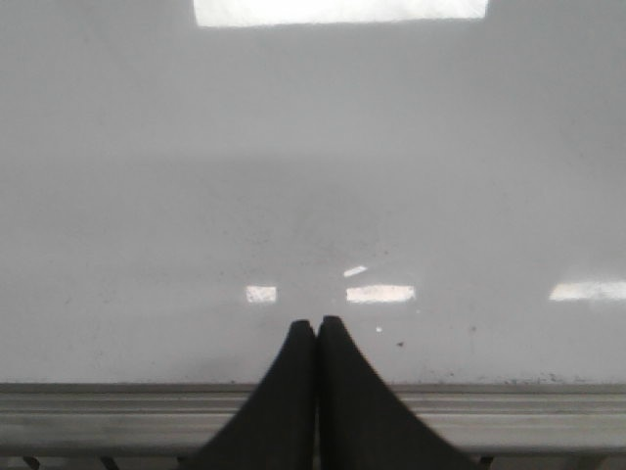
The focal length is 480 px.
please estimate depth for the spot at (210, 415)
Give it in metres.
0.142 m
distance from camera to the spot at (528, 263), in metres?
0.159 m
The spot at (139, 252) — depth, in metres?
0.159 m
